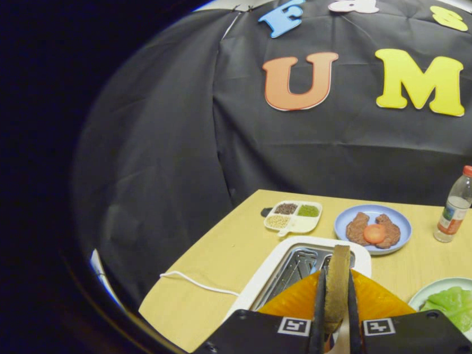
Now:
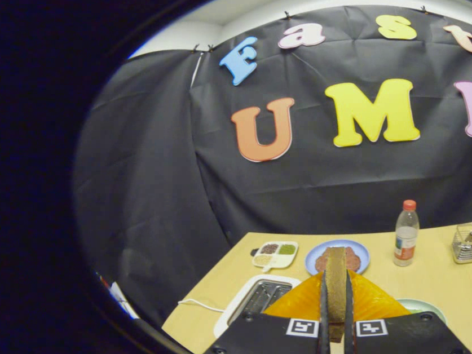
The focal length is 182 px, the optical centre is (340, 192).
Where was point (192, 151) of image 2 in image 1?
[209, 97]
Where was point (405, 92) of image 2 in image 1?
[456, 70]
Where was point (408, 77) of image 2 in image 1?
[459, 59]
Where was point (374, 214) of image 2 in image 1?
[405, 185]
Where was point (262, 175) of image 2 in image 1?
[287, 125]
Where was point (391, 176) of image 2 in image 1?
[430, 147]
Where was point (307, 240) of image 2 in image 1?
[333, 203]
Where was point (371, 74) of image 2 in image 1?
[424, 48]
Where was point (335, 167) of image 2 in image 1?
[374, 128]
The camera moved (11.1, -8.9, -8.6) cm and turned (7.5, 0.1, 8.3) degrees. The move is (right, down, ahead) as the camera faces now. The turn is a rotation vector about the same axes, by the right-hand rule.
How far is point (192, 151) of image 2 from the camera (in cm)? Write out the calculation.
Match in image 1: (209, 97)
Lens distortion: too large to triangulate
Depth ≈ 66.5 cm
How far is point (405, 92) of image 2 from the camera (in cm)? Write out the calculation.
Match in image 1: (456, 70)
Lens distortion: too large to triangulate
Depth ≈ 60.3 cm
